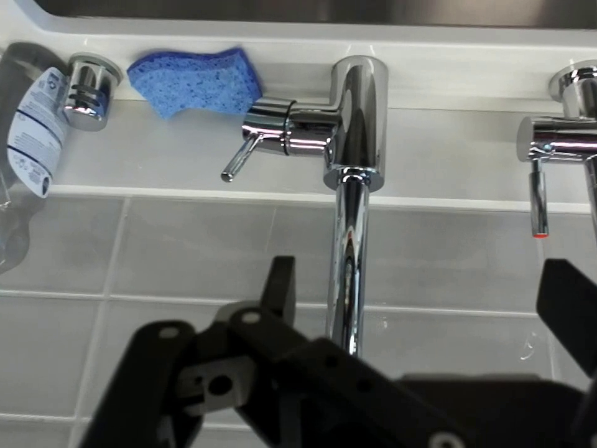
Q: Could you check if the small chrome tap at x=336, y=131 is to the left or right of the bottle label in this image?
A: right
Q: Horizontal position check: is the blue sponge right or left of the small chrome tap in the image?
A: left
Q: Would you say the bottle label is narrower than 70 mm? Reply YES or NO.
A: YES
